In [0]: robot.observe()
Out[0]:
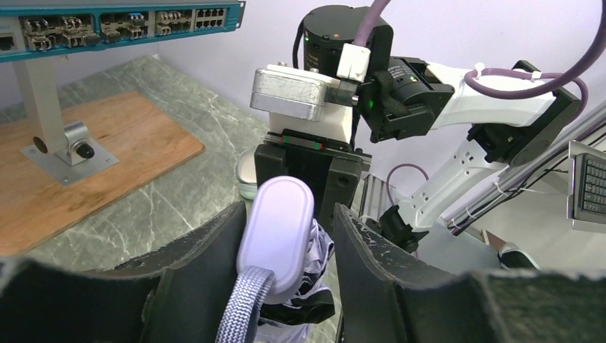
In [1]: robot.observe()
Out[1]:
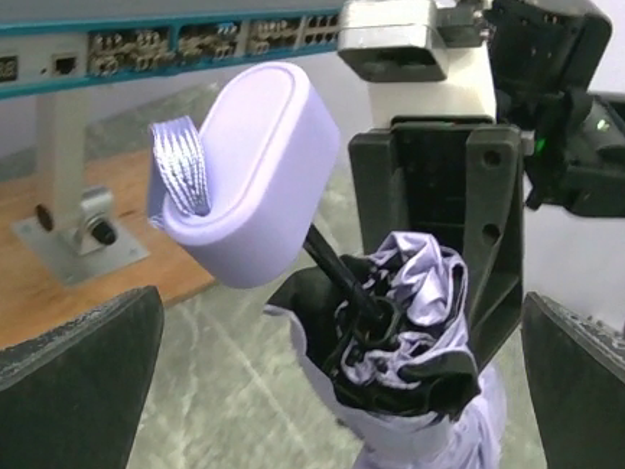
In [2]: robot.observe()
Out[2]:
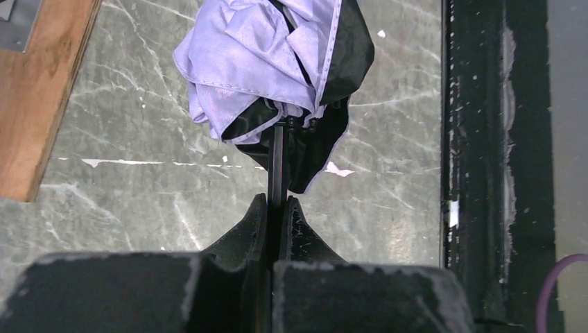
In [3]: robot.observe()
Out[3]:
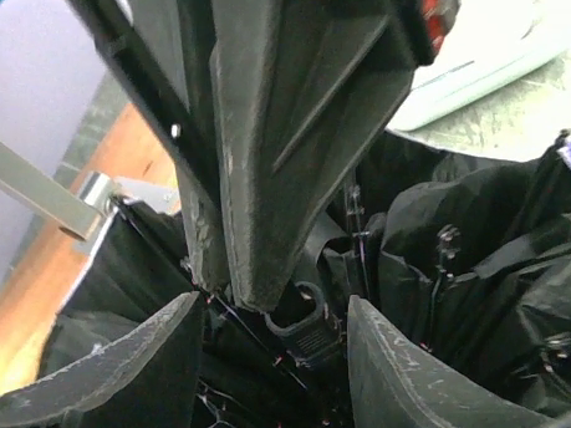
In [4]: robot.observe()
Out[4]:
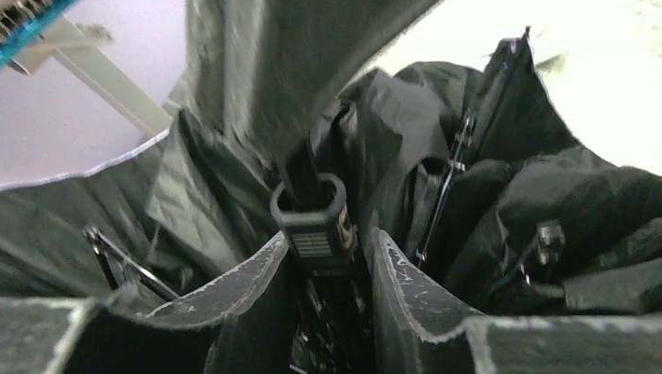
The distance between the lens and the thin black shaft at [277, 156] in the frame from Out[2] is 12.5 cm.
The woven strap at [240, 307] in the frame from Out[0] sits 10.0 cm from the camera.
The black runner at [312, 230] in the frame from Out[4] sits 9.6 cm from the camera.
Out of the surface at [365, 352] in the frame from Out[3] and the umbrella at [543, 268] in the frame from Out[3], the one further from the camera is the umbrella at [543, 268] in the frame from Out[3].
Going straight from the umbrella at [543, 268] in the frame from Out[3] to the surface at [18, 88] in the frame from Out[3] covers 65.3 cm.
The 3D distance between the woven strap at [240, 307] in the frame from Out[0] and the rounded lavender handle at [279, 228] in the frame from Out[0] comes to 3.5 cm.
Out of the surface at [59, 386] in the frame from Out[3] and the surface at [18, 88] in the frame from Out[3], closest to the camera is the surface at [59, 386] in the frame from Out[3].
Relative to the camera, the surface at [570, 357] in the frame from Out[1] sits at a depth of 10.9 cm.
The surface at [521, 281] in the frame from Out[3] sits 19.6 cm from the camera.
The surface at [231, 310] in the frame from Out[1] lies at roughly 69.1 cm from the camera.
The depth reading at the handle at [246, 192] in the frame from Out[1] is 14.0 cm.
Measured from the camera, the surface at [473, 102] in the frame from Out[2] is 35.5 cm away.
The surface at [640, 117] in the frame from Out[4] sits 42.3 cm from the camera.
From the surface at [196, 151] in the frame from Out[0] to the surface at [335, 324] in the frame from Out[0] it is 44.3 cm.
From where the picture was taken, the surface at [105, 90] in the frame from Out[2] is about 37.0 cm away.
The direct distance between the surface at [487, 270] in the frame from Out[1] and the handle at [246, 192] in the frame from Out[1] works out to 16.0 cm.
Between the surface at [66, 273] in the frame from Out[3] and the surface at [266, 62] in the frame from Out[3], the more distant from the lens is the surface at [66, 273] in the frame from Out[3].
